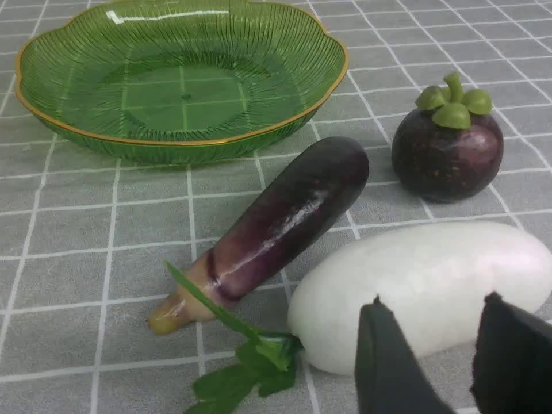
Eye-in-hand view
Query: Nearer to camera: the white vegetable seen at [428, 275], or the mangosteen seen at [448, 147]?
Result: the white vegetable
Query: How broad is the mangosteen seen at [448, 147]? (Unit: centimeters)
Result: 6.2 centimeters
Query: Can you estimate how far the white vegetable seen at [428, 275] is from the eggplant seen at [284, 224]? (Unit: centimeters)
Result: 8.0 centimeters
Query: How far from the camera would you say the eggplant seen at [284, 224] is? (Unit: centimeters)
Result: 27.2 centimeters
